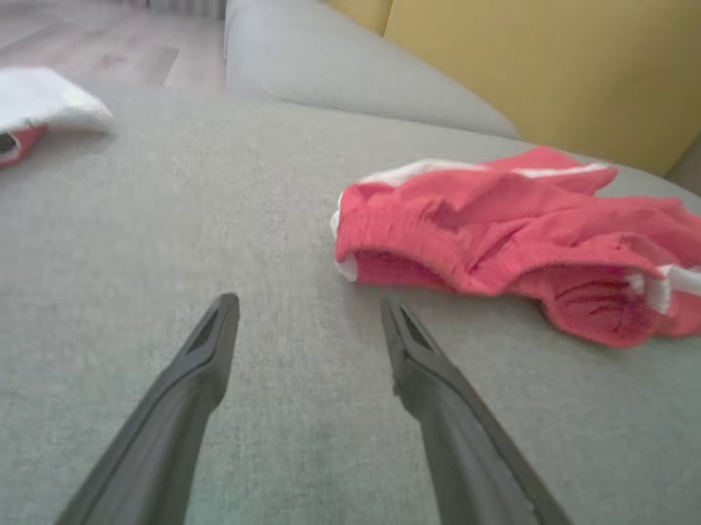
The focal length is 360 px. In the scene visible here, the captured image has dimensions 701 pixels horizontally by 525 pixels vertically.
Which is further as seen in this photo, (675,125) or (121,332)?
(675,125)

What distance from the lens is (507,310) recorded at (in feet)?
0.690

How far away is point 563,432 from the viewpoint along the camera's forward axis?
0.556 ft

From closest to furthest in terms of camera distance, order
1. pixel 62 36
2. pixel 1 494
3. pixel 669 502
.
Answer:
pixel 1 494 < pixel 669 502 < pixel 62 36

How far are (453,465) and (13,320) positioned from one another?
0.539ft

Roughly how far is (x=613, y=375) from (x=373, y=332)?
0.450ft

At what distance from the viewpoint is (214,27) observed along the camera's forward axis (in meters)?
2.674

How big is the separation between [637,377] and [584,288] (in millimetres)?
59

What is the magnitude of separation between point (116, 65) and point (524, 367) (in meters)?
2.010

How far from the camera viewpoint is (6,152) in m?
0.180

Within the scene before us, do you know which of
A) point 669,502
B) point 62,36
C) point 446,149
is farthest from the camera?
point 62,36

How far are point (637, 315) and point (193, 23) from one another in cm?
336.2

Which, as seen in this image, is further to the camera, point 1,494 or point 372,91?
point 372,91

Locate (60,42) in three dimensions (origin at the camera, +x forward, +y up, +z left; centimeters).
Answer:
(161.1, 110.6, 143.8)

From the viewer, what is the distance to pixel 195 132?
0.273 meters

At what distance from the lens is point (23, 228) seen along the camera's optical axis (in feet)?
0.508

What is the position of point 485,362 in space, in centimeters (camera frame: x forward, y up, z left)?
(18.0, -4.9, -6.6)

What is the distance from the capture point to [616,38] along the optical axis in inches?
25.71

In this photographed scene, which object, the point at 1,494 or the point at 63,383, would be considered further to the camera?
the point at 63,383

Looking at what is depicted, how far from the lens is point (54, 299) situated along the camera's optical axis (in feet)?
0.442

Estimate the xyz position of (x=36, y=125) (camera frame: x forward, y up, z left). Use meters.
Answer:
(0.188, 0.082, 0.184)

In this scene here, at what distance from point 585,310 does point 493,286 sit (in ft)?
0.207

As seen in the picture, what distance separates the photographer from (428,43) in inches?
45.32
